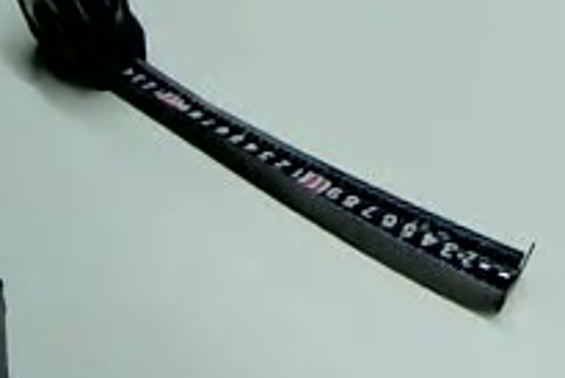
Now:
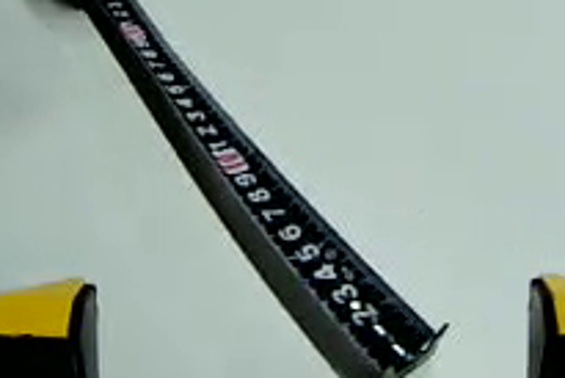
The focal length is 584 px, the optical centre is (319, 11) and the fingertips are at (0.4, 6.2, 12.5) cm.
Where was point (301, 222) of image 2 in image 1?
[393, 210]
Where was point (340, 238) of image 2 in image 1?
[428, 212]
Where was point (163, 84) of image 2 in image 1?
[222, 136]
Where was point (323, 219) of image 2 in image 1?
[410, 203]
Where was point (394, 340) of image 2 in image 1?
[499, 268]
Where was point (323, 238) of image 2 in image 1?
[415, 216]
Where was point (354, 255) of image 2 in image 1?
[443, 220]
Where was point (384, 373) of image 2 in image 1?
[504, 294]
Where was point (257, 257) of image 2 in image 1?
[368, 247]
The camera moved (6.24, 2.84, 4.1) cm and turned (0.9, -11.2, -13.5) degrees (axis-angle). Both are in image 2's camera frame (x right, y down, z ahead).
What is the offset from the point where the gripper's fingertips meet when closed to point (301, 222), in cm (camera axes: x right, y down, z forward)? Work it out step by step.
Match in image 1: (393, 210)
Lens distortion: small
Without the rotation = (393, 210) rotated by (-0.9, 11.2, 13.5) degrees = (460, 254)
Disparity in x = 460 - 301 = 159 px
Pixels from centre = 460 - 319 = 141 px
Depth = (focal length * move right - pixels from centre * move ahead) / disparity = (584 * 6.24 - 141 * 4.1) / 159 = (3644.16 - 578.1) / 159 = 3066.06 / 159 = 19.3 cm
Right of the camera: about -0.6 cm
Down from the camera: about 7.3 cm
From the fingertips = (right, down, depth) - fingertips = (-0.6, 7.3, 19.3) - (0.4, 6.2, 12.5) = (-1.0, 1.1, 6.8) cm
Between the fingers? no
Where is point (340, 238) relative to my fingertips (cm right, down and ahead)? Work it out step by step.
Match in image 1: (428, 212)
Lens distortion: significant, but it mostly cancels in the depth
Without the rotation = (428, 212) rotated by (-0.9, 11.2, 13.5) degrees = (497, 267)
Disparity in x = 497 - 340 = 157 px
Pixels from centre = 497 - 319 = 178 px
Depth = (focal length * move right - pixels from centre * move ahead) / disparity = (584 * 6.24 - 178 * 4.1) / 157 = (3644.16 - 729.8) / 157 = 2914.36 / 157 = 18.6 cm
Right of the camera: about 0.7 cm
Down from the camera: about 7.6 cm
From the fingertips = (right, down, depth) - fingertips = (0.7, 7.6, 18.6) - (0.4, 6.2, 12.5) = (0.3, 1.4, 6.1) cm
Between the fingers? no
